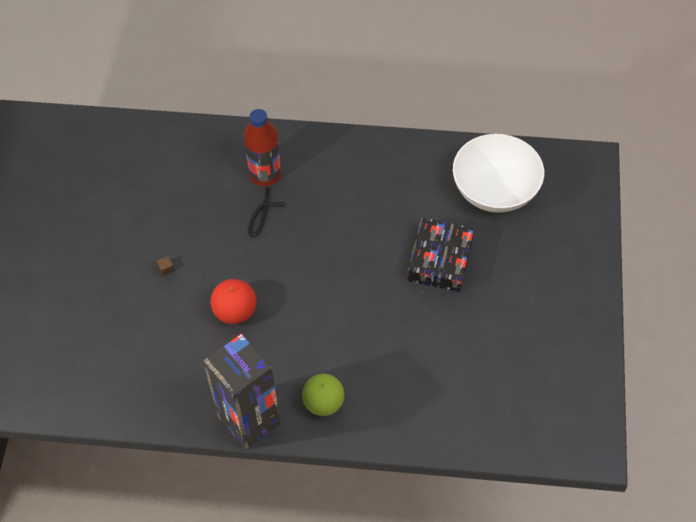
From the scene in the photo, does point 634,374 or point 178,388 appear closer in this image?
point 178,388

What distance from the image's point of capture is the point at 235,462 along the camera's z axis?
2708 millimetres

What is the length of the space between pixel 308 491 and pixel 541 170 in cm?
98.8

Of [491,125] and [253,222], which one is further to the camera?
[491,125]

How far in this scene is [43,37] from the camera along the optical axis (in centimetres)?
338.8

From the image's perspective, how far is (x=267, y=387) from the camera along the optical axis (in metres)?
1.780

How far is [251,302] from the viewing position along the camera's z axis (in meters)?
1.972

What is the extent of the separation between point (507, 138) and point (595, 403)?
0.512 metres

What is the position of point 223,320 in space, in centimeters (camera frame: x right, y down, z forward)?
(-20.7, 9.8, 197.3)

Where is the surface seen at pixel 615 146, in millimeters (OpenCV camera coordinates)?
(495, -213, 2193)

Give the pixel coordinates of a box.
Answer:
(243,391)

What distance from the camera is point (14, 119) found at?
2244 mm

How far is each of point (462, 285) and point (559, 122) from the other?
128.7 cm

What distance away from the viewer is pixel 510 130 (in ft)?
10.474

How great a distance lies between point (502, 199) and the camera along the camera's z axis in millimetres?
2129

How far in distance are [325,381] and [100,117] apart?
2.393 ft

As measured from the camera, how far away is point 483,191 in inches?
84.21

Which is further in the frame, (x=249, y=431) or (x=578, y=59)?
(x=578, y=59)
